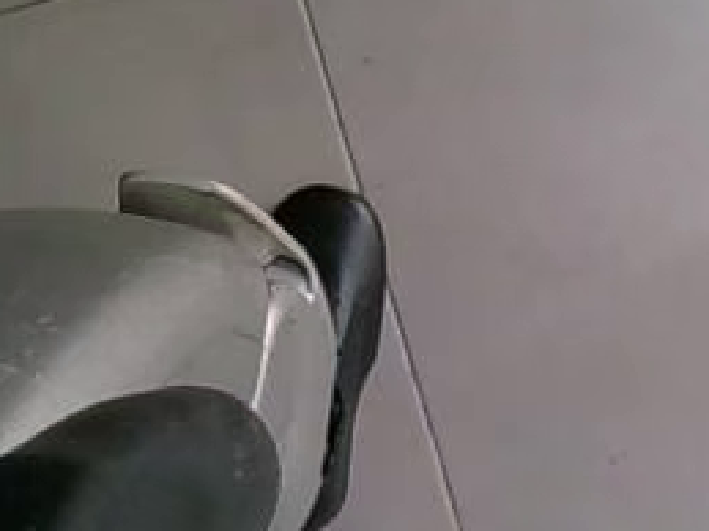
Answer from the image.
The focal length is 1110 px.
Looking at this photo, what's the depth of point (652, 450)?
62.4 cm
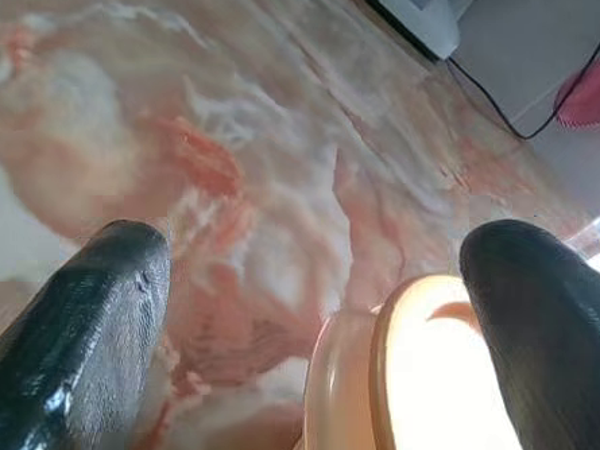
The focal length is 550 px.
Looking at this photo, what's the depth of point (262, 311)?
19.5 cm
